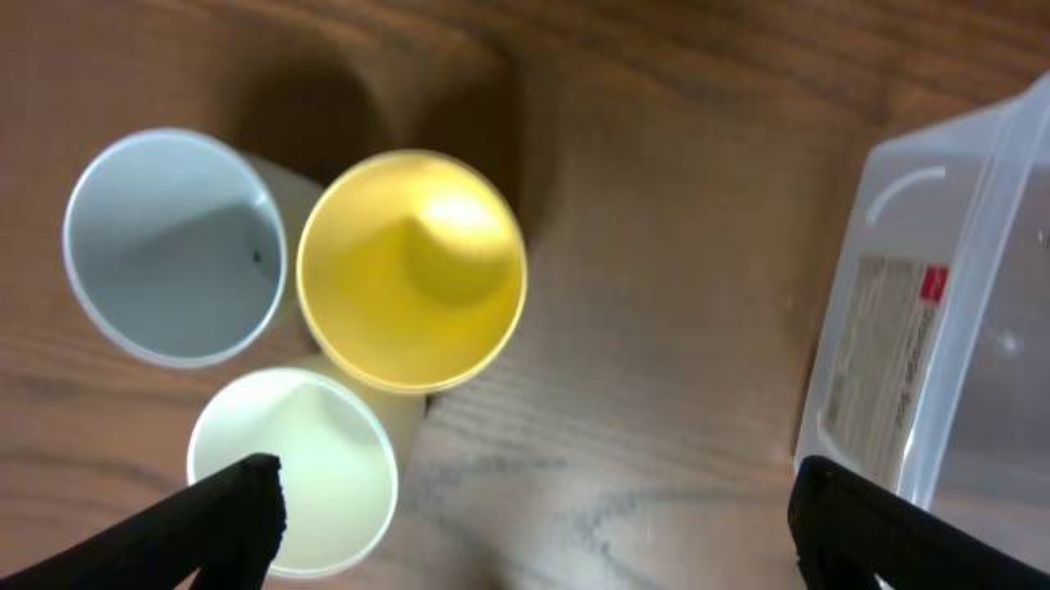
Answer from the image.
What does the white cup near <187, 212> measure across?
The span of the white cup near <187, 212> from edge to edge is 0.082 m.
